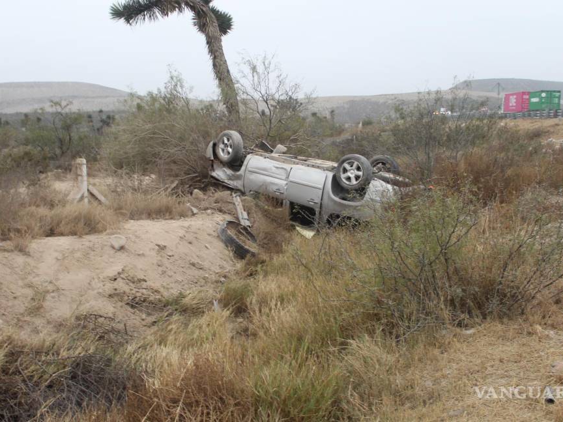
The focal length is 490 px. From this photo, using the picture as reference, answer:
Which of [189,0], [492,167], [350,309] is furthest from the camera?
[189,0]

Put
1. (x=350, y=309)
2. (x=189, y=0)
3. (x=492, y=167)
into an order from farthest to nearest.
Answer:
(x=189, y=0), (x=492, y=167), (x=350, y=309)

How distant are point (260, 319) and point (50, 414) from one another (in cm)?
247

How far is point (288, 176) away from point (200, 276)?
10.1ft

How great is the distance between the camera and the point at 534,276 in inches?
175

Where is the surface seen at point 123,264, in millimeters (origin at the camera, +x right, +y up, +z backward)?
(-2307, -775, -7107)

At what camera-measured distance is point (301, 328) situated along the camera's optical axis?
185 inches

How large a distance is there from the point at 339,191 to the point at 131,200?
4.06 m

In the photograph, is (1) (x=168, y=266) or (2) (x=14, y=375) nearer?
(2) (x=14, y=375)

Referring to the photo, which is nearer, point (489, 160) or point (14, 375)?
point (14, 375)

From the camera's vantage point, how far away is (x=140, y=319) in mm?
6402

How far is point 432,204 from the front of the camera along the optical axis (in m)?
5.48

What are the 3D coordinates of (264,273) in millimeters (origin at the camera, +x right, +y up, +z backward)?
(-281, -1006, -7929)

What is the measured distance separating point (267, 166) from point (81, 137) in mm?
12673

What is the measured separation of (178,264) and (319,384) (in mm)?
4884

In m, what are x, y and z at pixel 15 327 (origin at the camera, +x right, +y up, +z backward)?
(-2.82, -1.24, -5.15)

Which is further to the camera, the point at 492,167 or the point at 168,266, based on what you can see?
the point at 492,167

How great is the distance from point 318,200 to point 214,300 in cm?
342

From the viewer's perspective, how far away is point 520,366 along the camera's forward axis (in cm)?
352

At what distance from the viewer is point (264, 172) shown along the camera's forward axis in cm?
1037

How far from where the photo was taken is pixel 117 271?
270 inches

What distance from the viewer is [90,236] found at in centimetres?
742

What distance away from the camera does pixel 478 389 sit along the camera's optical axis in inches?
131
